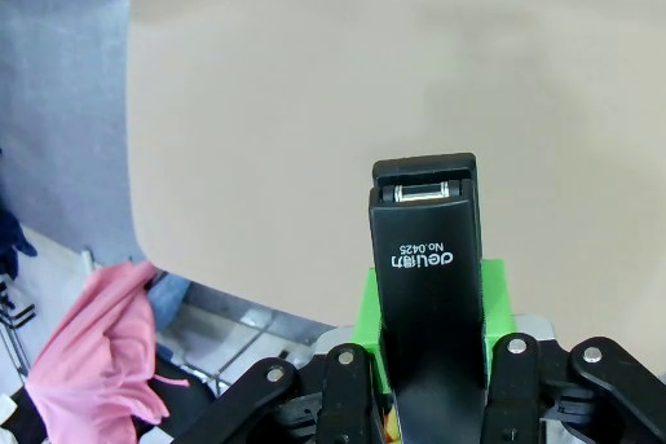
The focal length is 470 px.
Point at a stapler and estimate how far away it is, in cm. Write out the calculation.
Location: (426, 326)
Edge pixels: (380, 310), (482, 303)
Span in pixels = √((482 - 380)² + (310 - 303)²) = 102 px
Real span ≈ 2.7 cm
Depth = focal length × real span / span in pixels = 470 × 2.7 / 102 = 12.4 cm
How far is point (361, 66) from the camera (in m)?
0.372
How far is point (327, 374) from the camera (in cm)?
9.9
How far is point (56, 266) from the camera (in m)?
1.977
